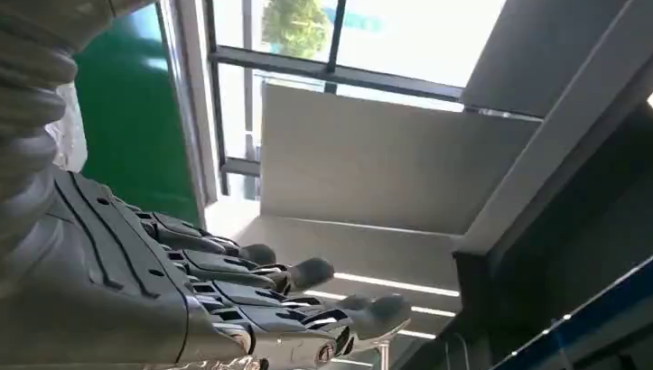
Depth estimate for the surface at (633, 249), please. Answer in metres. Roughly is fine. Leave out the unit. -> 3.2
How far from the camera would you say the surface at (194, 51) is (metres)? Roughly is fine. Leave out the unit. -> 3.0
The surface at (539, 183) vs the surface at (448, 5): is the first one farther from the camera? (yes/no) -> Yes.
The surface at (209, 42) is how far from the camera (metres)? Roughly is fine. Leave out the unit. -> 3.2
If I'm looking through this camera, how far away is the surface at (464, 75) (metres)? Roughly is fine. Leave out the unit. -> 3.4
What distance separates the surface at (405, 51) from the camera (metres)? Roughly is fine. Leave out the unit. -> 3.3
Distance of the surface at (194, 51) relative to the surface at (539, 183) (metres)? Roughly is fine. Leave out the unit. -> 3.3
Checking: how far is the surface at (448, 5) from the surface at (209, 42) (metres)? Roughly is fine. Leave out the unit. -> 1.9
